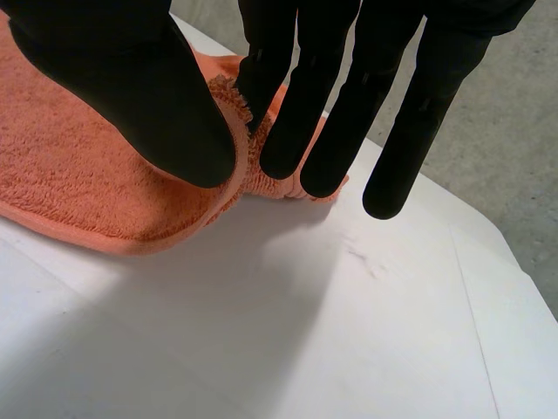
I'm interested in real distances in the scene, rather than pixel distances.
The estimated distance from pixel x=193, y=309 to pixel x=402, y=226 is 26.2 cm.
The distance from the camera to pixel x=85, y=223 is 16.5 cm.
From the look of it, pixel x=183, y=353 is 14.0 cm from the camera.
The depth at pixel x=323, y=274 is 22.8 cm.
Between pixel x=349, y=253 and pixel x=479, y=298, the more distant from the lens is pixel x=479, y=298.
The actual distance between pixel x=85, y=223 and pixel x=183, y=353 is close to 7.9 cm.
